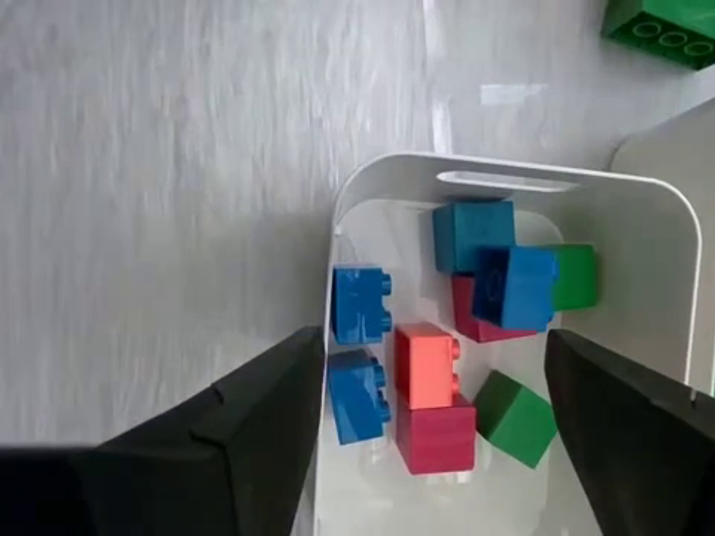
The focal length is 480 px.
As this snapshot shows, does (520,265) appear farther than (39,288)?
No

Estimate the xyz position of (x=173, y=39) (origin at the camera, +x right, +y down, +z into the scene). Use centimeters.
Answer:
(-8.3, -10.4, 22.5)

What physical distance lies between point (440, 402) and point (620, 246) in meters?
0.108

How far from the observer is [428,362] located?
0.211m

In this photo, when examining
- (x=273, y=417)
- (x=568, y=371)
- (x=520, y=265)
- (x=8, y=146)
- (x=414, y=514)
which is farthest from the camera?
(x=414, y=514)

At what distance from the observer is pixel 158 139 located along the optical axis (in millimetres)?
226

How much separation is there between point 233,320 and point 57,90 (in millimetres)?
127

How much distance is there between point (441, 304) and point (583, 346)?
0.152 m

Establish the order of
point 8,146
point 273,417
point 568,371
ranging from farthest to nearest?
1. point 8,146
2. point 568,371
3. point 273,417

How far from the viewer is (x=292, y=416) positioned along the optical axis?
8.2cm

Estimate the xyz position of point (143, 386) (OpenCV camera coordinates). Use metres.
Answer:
(-0.098, 0.055, 0.230)

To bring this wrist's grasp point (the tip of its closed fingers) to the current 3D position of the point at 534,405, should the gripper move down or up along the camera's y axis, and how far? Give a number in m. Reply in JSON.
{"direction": "down", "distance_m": 0.046}

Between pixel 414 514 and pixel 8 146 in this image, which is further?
pixel 414 514

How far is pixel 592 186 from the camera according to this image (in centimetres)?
18.1

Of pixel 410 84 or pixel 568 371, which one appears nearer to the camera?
pixel 568 371

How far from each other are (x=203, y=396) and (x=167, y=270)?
0.169 metres

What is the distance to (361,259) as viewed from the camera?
0.238m

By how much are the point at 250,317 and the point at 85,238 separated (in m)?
0.081

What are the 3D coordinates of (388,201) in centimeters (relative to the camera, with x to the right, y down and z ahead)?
(1.5, -3.3, 23.8)

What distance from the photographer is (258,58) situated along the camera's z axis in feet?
0.754

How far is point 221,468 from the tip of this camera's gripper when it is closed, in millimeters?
61

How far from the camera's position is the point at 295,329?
0.778 ft

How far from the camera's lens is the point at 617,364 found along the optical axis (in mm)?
80

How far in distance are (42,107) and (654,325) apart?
0.278 meters

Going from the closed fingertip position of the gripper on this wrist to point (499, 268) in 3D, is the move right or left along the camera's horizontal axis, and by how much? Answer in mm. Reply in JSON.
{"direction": "right", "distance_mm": 41}

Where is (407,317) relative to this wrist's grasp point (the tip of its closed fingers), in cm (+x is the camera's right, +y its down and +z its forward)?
(0.7, 0.7, 13.4)

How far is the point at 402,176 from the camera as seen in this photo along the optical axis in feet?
0.607
